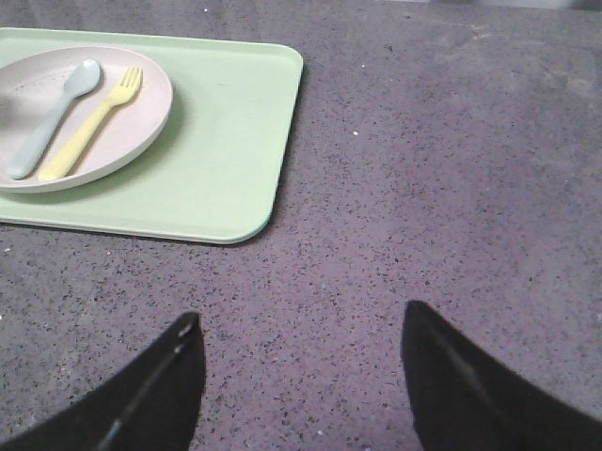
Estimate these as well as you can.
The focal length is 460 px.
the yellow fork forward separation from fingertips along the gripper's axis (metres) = 0.383
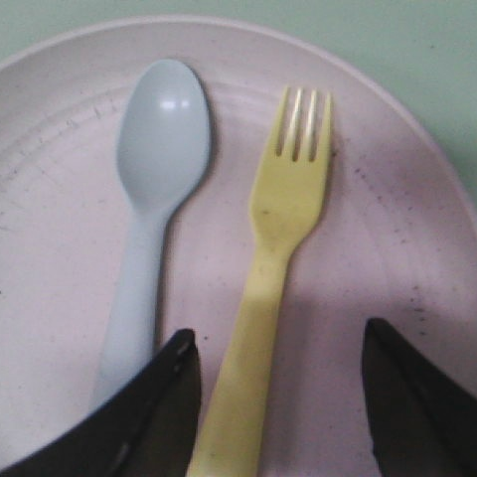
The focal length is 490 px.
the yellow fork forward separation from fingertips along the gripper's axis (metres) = 0.069
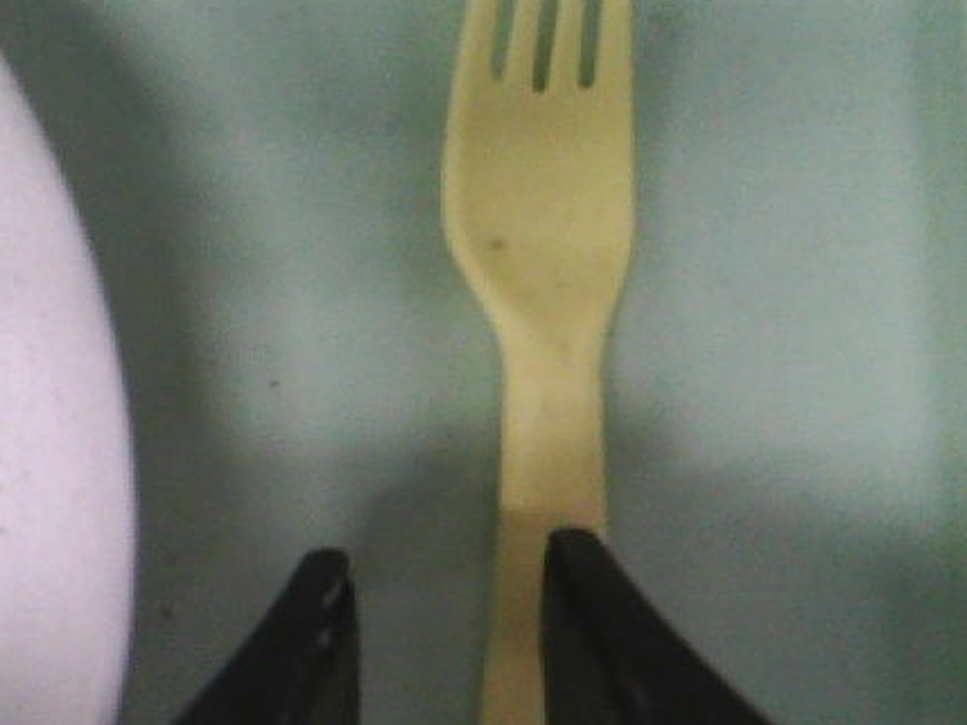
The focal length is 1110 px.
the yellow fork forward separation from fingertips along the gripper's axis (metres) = 0.045
